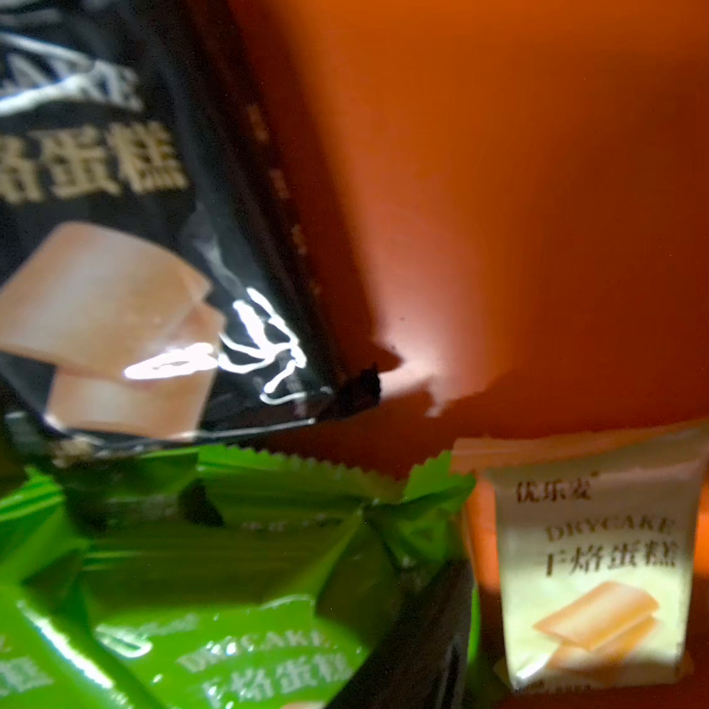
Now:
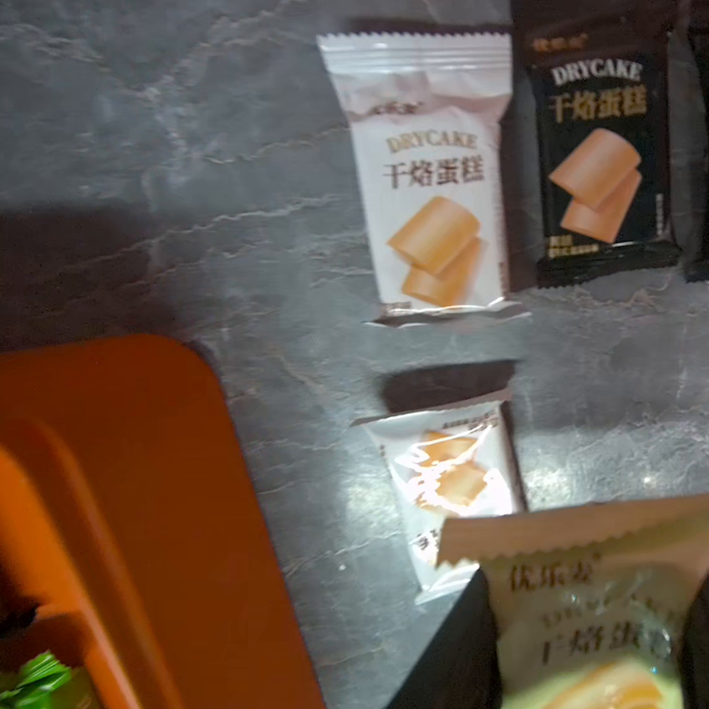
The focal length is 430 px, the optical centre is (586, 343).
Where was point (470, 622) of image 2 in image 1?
on the gripper
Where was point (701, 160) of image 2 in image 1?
out of view
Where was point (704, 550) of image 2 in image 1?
moved
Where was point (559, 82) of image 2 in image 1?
out of view
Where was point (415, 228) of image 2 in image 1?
out of view
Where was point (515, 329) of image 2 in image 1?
out of view
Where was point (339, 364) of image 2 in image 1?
out of view
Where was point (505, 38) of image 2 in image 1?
out of view
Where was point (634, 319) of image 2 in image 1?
out of view
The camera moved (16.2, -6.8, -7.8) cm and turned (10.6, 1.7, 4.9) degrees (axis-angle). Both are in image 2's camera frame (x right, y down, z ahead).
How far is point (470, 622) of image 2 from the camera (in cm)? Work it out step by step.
Match in image 1: it moves with the camera, so can't triangulate
Estimated depth ~ 7.5 cm
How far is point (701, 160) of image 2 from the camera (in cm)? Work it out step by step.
Match in image 1: out of view, so can't triangulate
Estimated depth ~ 15.9 cm
